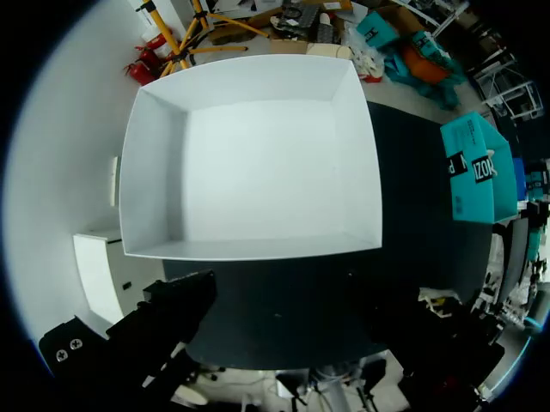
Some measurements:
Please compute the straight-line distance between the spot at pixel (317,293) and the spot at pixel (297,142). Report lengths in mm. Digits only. 309
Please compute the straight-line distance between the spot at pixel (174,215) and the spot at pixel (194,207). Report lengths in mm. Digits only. 53
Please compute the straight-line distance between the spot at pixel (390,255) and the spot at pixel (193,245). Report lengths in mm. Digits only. 414
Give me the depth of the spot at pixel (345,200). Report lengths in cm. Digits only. 32.3
